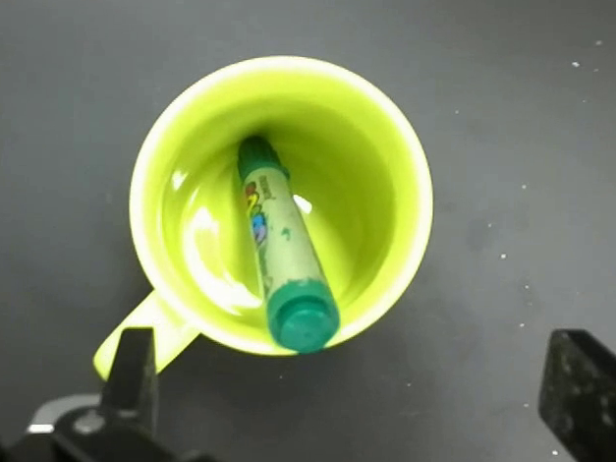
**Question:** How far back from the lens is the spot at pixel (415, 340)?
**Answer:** 30.2 centimeters.

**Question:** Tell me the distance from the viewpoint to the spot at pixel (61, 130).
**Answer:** 29.9 centimeters.

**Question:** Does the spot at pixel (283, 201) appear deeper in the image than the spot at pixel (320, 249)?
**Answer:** No.

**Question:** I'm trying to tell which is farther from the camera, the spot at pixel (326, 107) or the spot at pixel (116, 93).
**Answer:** The spot at pixel (116, 93).

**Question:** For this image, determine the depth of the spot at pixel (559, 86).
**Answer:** 31.7 centimeters.

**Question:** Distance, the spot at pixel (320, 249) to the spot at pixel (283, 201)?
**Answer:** 6.3 centimeters.

